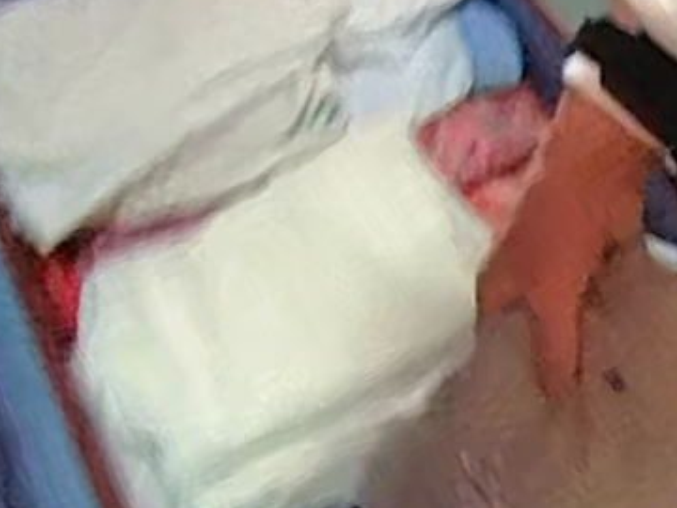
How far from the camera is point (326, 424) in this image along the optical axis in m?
0.792

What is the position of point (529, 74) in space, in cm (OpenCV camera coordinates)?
(15.8, -14.9, 89.4)

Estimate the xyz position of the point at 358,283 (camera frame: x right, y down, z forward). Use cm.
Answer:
(1.5, 2.1, 82.6)

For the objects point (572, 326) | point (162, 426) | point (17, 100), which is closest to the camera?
point (572, 326)

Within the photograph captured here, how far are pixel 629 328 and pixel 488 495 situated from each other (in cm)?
11.0

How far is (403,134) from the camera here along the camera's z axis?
871 mm

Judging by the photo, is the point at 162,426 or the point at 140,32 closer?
the point at 162,426

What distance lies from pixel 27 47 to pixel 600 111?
1.804 feet

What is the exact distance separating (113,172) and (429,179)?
0.238 meters

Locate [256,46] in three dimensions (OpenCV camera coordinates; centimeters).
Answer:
(-6.2, -15.8, 83.5)

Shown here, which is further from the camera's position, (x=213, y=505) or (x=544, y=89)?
(x=544, y=89)

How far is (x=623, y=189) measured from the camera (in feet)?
1.554

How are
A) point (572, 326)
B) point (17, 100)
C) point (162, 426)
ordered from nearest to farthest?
point (572, 326) < point (162, 426) < point (17, 100)

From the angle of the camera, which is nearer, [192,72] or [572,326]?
[572,326]

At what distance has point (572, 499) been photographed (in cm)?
51.3

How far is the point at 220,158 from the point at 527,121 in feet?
0.816

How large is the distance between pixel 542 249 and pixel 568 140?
52 mm

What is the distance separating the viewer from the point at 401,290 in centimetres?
82.5

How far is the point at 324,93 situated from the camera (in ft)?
2.795

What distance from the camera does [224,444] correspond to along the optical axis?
30.73 inches

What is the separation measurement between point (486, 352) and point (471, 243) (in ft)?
1.097

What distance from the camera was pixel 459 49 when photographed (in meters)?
0.881

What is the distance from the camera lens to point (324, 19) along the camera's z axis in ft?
2.773
